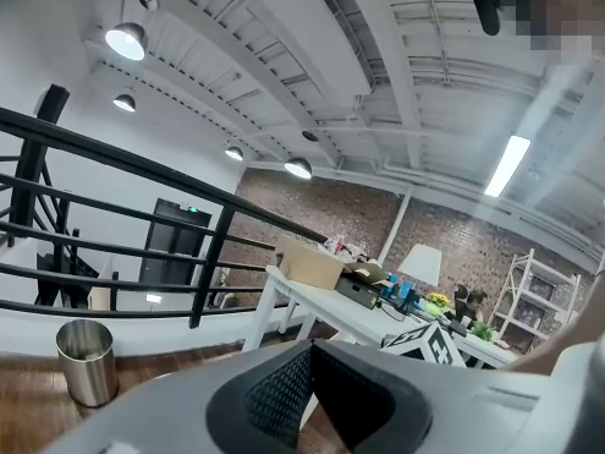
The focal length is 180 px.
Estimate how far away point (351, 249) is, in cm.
174.3
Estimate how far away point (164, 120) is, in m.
3.670
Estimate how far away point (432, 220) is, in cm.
300.3
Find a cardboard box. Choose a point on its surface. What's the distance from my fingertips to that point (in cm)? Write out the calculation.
Where the fingertips would meet: pixel (320, 337), depth ≈ 11.0 cm
Cardboard box: pixel (304, 264), depth ≈ 68.8 cm
Forward = object depth − fingertip depth = 68.8 − 11.0 = 57.8 cm
Right of the fingertips ≈ -1.7 cm
Down from the fingertips ≈ -0.7 cm
Total distance = √(forward² + right² + down²) = √(57.8² + (-1.7)² + (-0.7)²) = 57.8 cm
